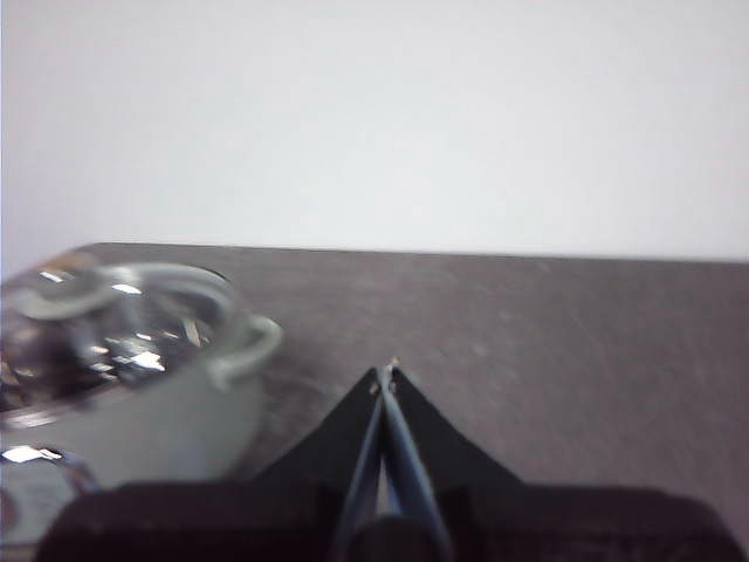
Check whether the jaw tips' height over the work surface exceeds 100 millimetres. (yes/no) Yes
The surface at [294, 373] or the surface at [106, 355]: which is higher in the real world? The surface at [106, 355]
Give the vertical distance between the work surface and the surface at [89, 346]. About 89 millimetres
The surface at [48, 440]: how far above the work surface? About 123 millimetres
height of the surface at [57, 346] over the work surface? About 100 millimetres
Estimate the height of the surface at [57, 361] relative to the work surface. About 87 millimetres
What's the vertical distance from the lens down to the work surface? About 328 millimetres
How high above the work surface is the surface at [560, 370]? About 0 millimetres
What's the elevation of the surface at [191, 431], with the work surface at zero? About 84 millimetres
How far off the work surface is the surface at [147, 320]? About 102 millimetres
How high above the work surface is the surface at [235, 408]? About 72 millimetres
